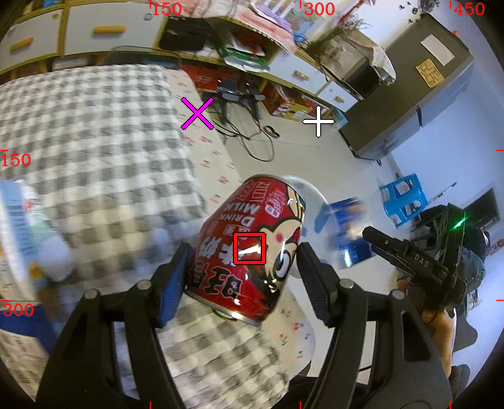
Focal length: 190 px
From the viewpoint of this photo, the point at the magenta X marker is 30cm away.
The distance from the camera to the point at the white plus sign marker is 145cm.
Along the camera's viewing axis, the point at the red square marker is 9cm out.
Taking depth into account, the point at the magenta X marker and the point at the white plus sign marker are 144cm apart.
